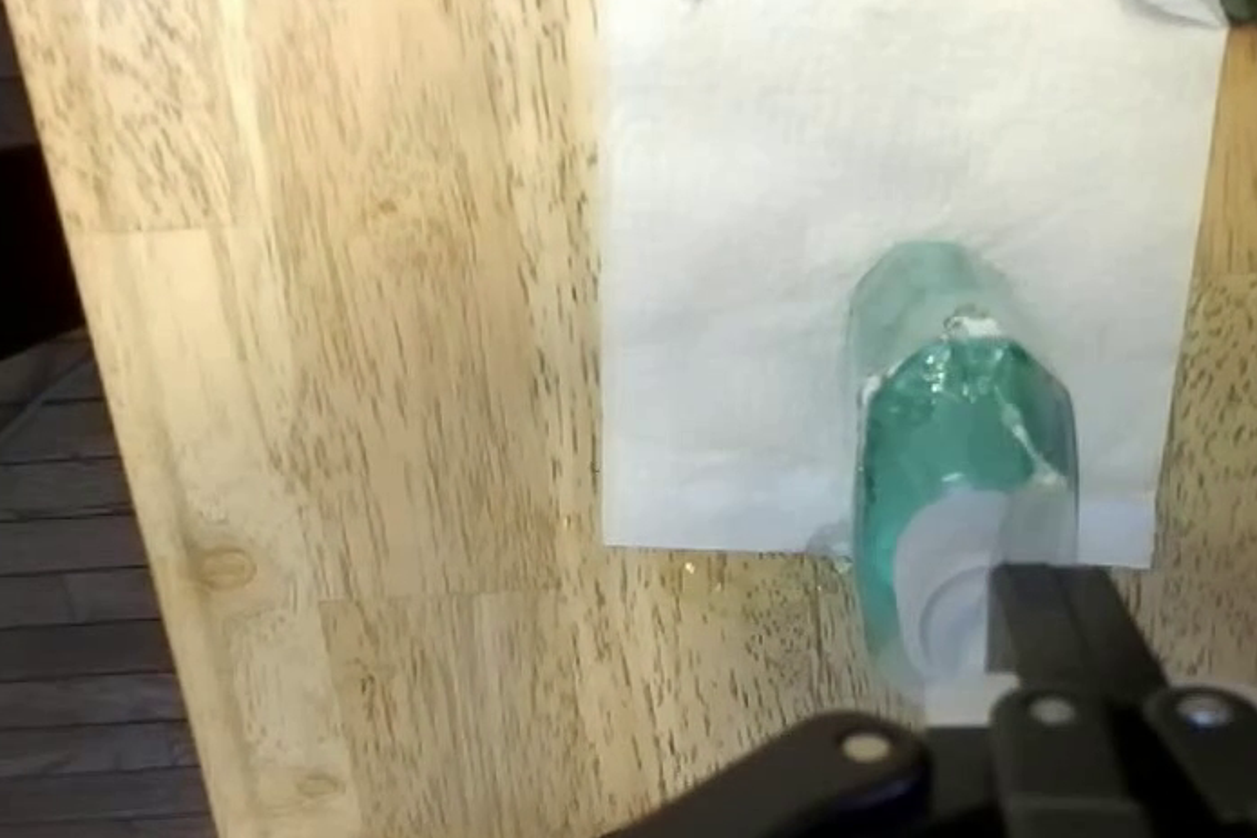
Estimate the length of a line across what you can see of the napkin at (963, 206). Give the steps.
True size: about 14.3 cm
Endpoints: (601, 193), (1200, 216)
Size in pixels = sqrt((1200 - 601)^2 + (216 - 193)^2) = 599 px
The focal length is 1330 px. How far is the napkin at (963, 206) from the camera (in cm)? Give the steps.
Distance = focal length * true size / size in pixels = 1330 * 14.3 / 599 = 31.8 cm
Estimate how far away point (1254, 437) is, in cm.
34.3
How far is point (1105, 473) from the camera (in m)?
0.342
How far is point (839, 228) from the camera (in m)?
0.318
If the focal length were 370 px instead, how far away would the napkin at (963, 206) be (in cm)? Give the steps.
Distance = focal length * true size / size in pixels = 370 * 14.3 / 599 = 8.8 cm
